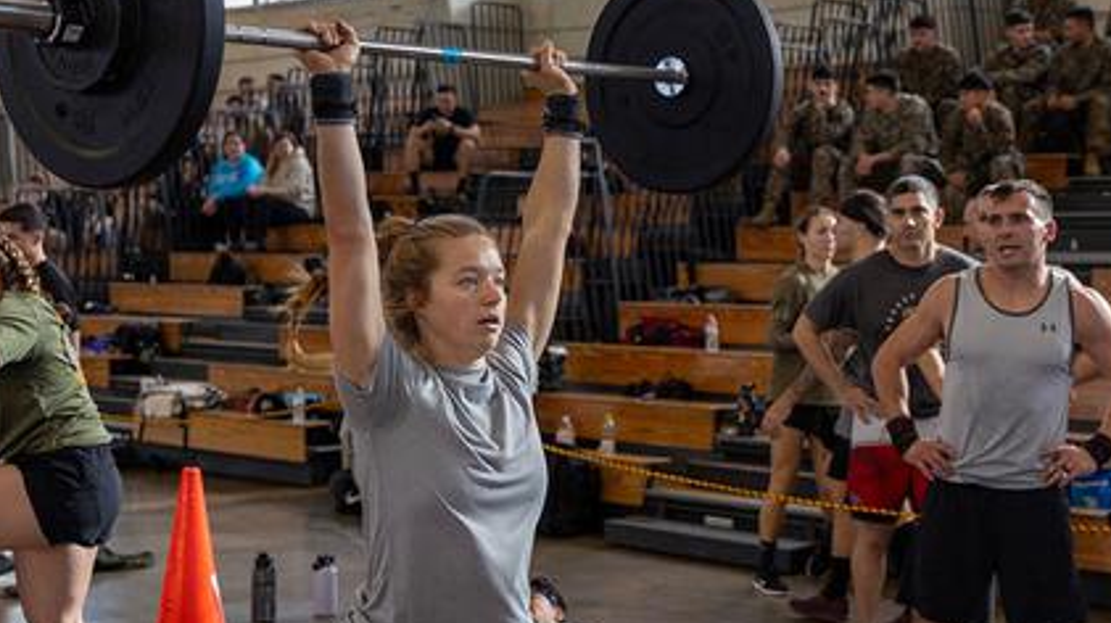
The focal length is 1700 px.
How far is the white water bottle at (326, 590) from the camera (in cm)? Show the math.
Opposite edges: (325, 554), (324, 618)
Real size ≈ 24.3 cm
Apparent size = √((325 - 324)² + (618 - 554)²) = 64 px
Depth = focal length · real size / apparent size = 1700 · 24.3 / 64 = 645.5 cm
